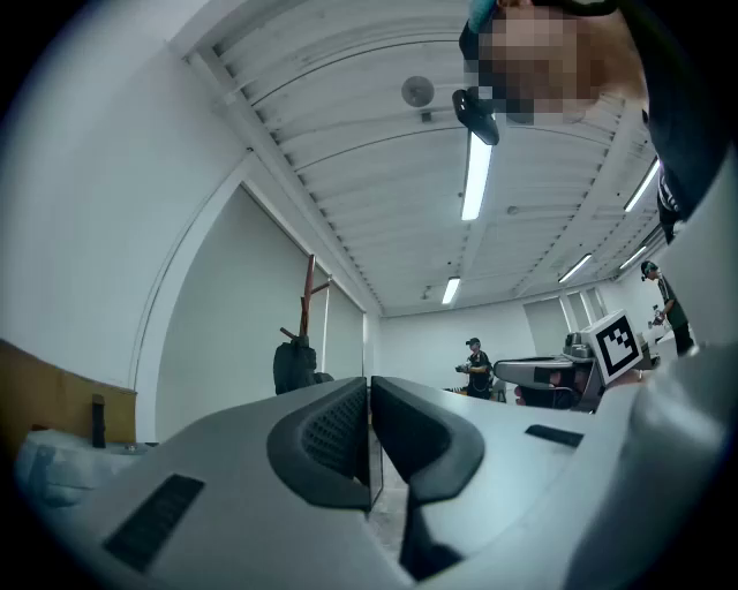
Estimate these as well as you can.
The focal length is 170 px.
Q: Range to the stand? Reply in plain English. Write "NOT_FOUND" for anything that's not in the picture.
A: The camera is 2.3ft from the stand.
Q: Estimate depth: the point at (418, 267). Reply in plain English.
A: It's roughly 10.3ft from the lens.
